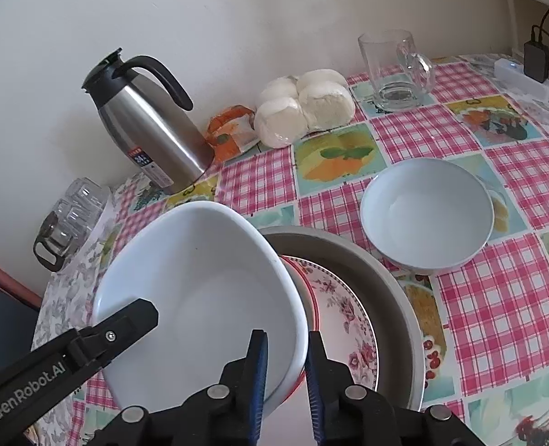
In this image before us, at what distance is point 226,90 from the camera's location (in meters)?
0.56

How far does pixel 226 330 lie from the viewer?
14.1cm

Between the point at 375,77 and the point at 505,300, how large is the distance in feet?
1.10

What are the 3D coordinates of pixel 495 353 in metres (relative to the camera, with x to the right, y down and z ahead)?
(0.178, 0.096, 0.154)

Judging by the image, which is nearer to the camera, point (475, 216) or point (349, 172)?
point (475, 216)

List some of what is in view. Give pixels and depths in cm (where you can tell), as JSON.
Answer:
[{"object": "red-rimmed dish", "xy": [307, 290]}, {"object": "glass mug", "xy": [394, 71]}, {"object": "large white bowl", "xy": [202, 290], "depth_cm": 15.4}, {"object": "floral plate", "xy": [348, 322], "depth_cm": 18.9}, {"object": "round metal pan", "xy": [394, 290], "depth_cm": 17.4}, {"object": "smaller white bowl", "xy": [428, 212], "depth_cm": 22.9}]

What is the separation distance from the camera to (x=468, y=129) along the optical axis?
0.972 ft

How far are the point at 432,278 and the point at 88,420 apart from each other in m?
0.50

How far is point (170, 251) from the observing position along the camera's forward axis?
14.6cm

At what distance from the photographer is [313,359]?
90mm

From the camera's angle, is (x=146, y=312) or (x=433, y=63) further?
(x=433, y=63)

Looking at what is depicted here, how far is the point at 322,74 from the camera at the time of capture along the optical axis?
0.39 metres

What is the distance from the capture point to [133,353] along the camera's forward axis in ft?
0.42

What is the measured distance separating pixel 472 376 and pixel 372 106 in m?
0.40

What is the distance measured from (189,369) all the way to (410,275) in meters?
0.20

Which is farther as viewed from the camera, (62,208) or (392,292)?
(62,208)

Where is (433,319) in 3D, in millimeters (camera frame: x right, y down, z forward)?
(134, 76, 197)

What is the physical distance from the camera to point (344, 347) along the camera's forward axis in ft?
0.61
